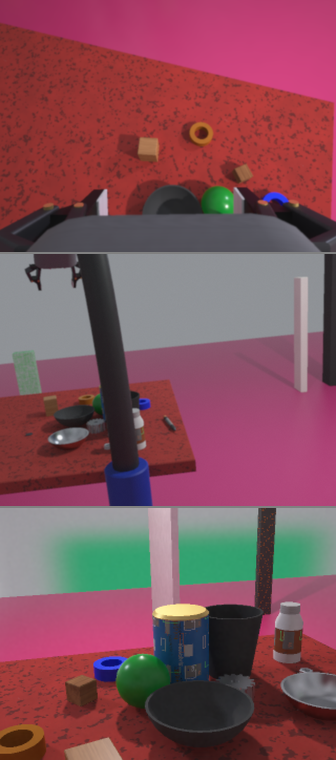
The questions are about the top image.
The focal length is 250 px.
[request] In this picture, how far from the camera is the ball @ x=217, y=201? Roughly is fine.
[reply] It's roughly 45 centimetres from the lens.
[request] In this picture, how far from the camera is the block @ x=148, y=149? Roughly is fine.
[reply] It's roughly 51 centimetres from the lens.
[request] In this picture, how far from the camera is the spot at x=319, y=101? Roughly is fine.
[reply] It's roughly 60 centimetres from the lens.
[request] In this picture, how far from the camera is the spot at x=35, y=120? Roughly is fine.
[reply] It's roughly 61 centimetres from the lens.
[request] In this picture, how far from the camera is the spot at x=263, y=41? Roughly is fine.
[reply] It's roughly 152 centimetres from the lens.
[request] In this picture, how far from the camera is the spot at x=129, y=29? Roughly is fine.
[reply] It's roughly 159 centimetres from the lens.
